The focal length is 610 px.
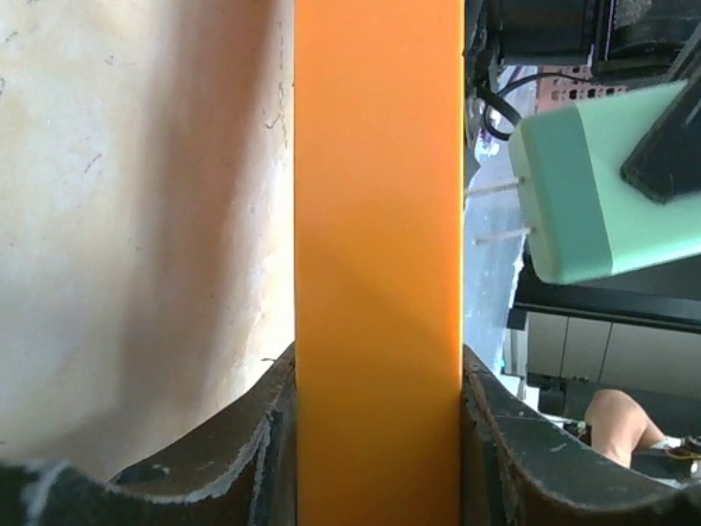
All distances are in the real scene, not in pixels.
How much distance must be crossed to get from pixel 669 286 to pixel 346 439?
5.206 m

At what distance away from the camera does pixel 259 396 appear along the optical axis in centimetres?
10.7

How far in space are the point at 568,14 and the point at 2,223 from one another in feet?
1.165

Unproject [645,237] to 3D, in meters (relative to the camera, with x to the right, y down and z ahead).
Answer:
(0.069, -0.006, 0.139)

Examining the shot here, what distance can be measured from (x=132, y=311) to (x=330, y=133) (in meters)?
0.051

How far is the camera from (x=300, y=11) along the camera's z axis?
0.108m

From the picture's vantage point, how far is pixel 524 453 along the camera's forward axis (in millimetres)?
78

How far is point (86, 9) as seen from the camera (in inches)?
3.88

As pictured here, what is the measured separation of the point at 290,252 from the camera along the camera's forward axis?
178 millimetres

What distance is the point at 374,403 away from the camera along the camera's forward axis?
4.31 inches

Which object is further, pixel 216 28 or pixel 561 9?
pixel 561 9

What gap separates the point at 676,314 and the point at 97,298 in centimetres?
500.8

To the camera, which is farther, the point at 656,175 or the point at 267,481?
the point at 656,175

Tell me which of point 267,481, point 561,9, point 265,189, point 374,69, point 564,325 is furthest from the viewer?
point 564,325

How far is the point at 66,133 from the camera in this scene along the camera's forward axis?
98 millimetres

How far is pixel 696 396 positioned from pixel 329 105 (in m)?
5.495

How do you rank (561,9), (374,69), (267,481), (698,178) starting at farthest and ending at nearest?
(561,9)
(698,178)
(374,69)
(267,481)

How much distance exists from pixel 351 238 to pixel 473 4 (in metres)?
0.301

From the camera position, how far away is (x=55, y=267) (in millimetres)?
99

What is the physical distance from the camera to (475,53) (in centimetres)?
36.8

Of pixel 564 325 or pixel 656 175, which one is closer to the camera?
pixel 656 175

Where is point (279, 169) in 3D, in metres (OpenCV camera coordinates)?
(-0.019, -0.025, 0.166)

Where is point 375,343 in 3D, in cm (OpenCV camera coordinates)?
(0.5, 1.5, 10.9)
